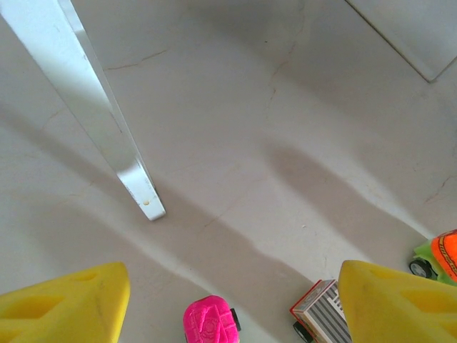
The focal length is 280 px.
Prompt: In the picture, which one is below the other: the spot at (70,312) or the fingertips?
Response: The spot at (70,312).

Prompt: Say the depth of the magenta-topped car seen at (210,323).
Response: About 13.9 cm.

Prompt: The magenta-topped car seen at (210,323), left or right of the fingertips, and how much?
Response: 1.1 cm to the left.

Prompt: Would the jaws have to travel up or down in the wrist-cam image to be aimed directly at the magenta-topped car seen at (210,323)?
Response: Down.

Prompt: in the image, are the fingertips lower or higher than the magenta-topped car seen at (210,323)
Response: Higher.

